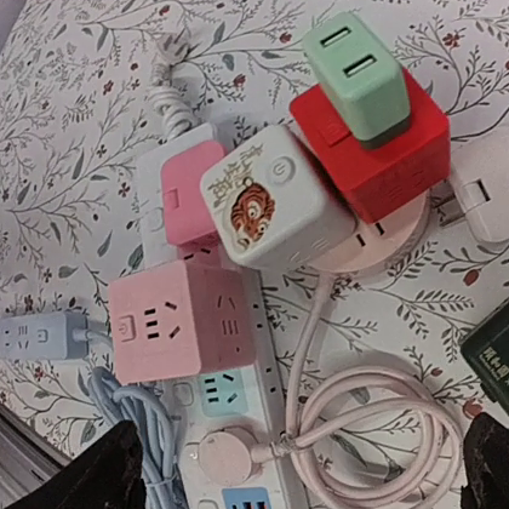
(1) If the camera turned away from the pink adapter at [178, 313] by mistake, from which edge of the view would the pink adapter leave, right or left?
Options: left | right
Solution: left
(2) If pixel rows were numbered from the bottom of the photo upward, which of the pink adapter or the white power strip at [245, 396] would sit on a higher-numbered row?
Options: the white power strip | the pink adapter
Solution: the pink adapter
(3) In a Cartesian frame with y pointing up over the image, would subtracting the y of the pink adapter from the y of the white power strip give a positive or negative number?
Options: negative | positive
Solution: negative
